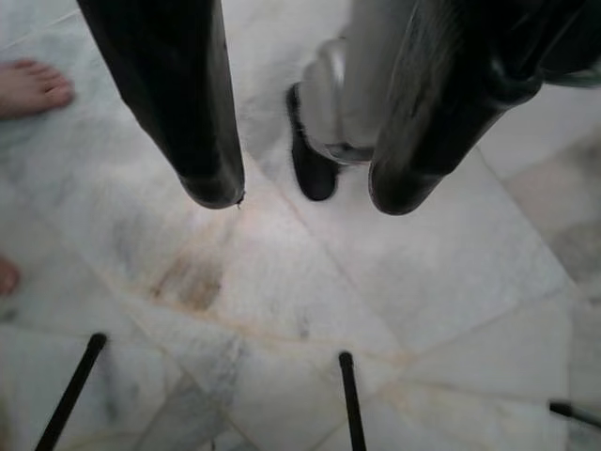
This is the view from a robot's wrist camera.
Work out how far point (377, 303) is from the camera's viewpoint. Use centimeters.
65.3 cm.
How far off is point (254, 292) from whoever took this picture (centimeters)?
62.8 cm.
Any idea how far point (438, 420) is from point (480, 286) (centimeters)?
25.8 cm.
